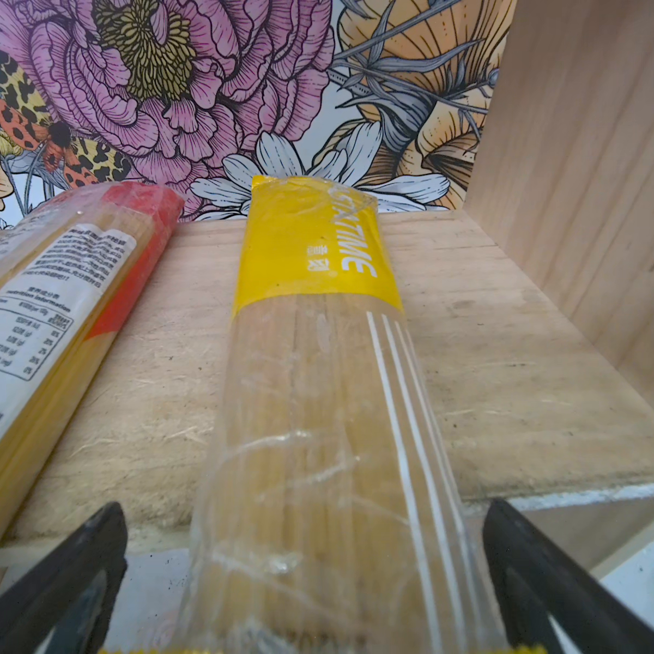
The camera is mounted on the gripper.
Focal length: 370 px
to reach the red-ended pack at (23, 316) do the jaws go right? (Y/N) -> N
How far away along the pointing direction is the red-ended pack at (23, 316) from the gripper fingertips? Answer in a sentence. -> Along the gripper's pointing direction, the red-ended pack at (23, 316) lies ahead of the fingertips by 0.06 m.
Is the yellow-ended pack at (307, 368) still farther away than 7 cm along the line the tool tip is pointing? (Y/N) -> N
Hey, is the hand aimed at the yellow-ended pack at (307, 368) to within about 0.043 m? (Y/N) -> Y
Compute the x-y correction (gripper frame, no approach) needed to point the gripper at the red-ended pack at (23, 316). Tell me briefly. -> Go 0.10 m to the left and 0.03 m up.
